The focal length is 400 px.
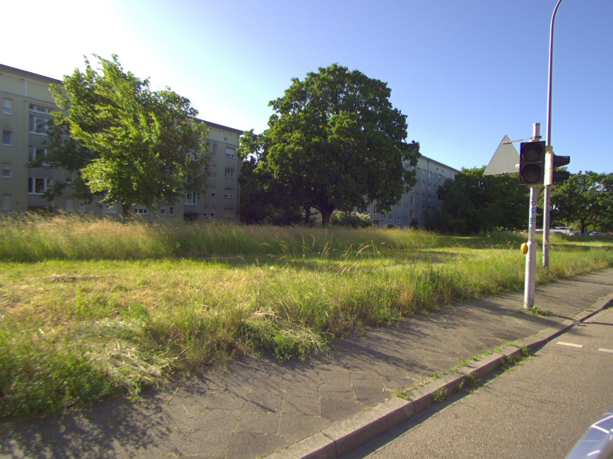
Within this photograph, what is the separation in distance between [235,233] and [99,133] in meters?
6.57

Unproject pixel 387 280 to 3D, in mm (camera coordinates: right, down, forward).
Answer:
(1447, 895, 7287)

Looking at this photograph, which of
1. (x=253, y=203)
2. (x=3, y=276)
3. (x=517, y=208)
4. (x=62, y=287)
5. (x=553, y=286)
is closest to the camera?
(x=62, y=287)

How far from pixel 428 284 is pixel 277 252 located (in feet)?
26.5

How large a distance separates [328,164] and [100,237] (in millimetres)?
22604

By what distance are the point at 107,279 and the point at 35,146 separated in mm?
35732

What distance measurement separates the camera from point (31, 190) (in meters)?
34.5

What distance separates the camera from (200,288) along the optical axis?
660 cm

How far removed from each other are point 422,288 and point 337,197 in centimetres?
2483

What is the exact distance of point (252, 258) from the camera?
12392 millimetres

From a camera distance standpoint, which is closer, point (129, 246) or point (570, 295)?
point (570, 295)

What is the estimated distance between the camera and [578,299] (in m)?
8.80

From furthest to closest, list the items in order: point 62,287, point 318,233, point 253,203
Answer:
point 253,203 > point 318,233 > point 62,287

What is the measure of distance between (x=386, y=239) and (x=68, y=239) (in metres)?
14.5

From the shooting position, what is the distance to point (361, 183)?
3328 centimetres

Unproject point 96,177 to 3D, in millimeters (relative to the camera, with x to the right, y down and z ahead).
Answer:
(-7968, -1918, 14673)

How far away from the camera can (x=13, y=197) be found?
33.4m

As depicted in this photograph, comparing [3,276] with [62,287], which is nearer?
[62,287]

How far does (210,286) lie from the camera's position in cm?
694

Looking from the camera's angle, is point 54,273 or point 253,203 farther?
point 253,203

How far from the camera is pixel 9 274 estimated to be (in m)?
6.64

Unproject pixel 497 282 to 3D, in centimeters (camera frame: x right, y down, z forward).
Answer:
(426, 113, 915)

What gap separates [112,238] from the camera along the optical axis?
1123 centimetres
